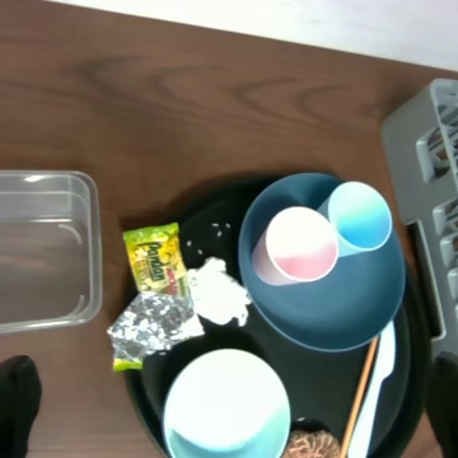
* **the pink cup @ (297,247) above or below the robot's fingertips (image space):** Above.
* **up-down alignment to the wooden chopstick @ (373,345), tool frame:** Down 263 mm.
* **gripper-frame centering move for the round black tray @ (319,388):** Right 97 mm; down 287 mm.
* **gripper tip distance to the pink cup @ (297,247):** 341 mm.
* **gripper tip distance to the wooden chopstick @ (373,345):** 436 mm.
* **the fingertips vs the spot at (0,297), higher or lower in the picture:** Lower.
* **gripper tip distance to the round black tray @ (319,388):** 401 mm.
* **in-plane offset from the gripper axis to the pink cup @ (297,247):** Right 66 mm; down 133 mm.
